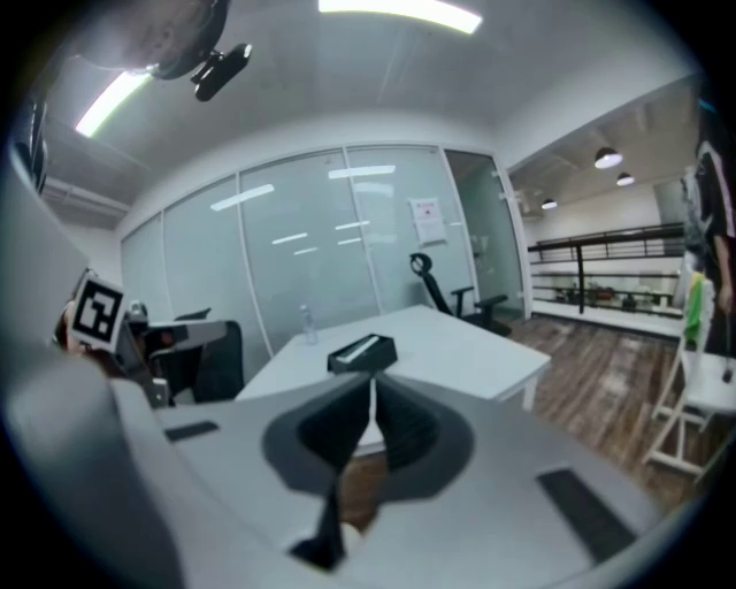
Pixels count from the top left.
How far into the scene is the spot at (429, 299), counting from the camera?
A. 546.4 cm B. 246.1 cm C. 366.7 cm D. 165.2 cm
D
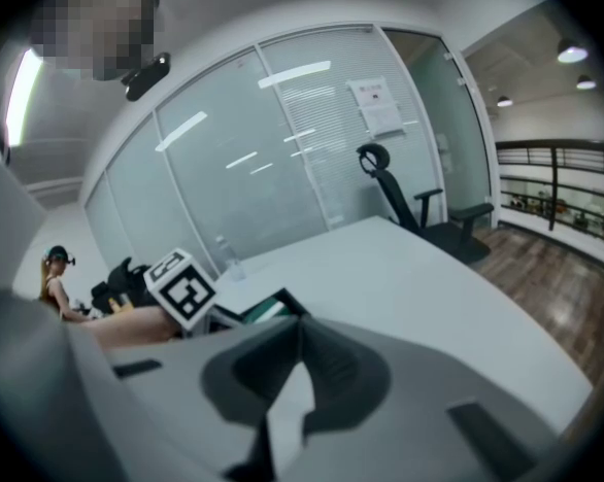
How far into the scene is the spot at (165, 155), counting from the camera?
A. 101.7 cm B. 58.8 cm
A
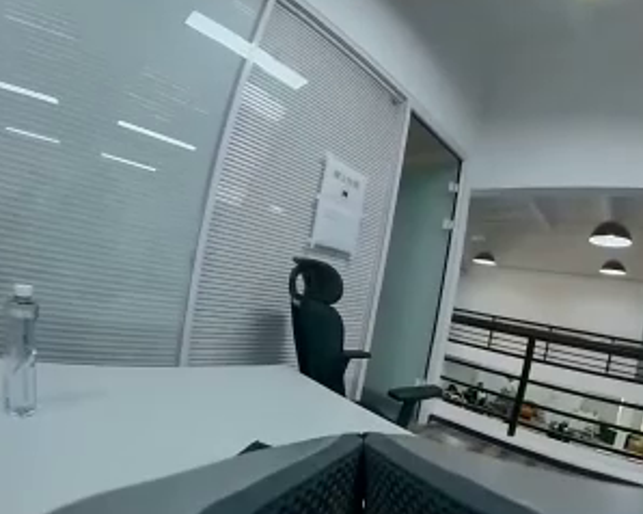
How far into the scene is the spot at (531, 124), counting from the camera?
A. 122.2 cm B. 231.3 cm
B
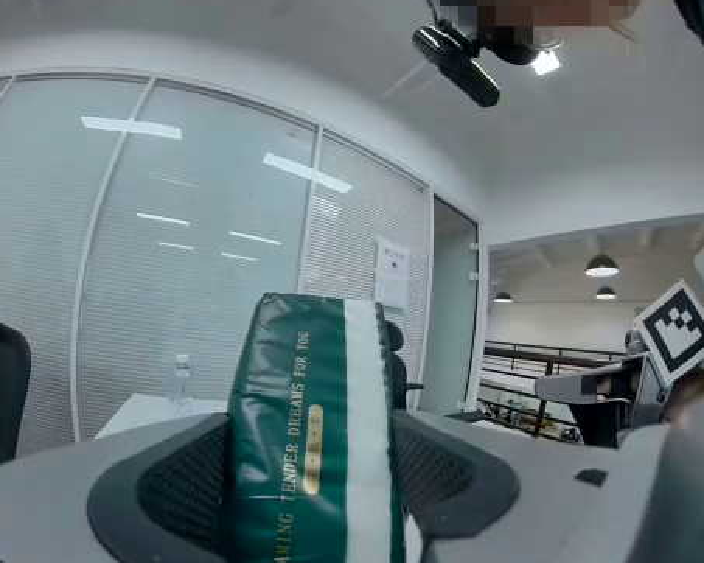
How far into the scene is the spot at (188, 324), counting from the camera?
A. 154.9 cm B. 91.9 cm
B
